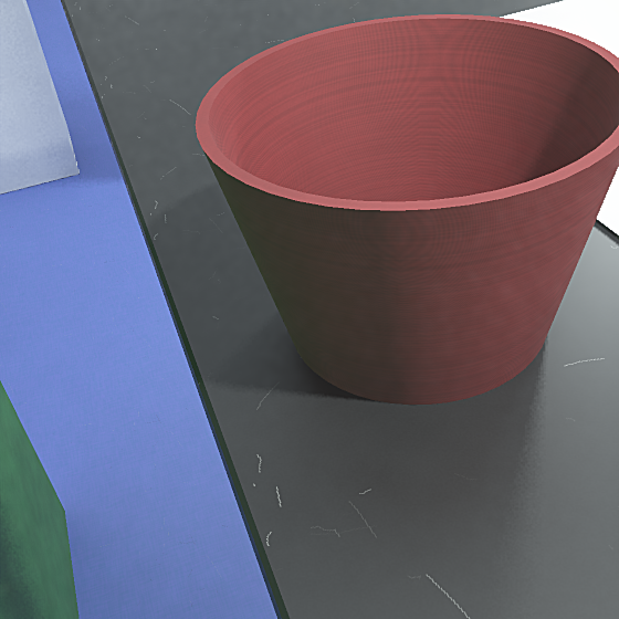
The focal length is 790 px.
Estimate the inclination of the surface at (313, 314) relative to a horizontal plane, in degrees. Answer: 78 deg
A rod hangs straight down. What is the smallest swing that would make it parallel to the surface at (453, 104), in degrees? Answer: 12 deg
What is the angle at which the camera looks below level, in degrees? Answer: 39 deg
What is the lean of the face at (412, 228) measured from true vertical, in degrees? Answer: 12 deg
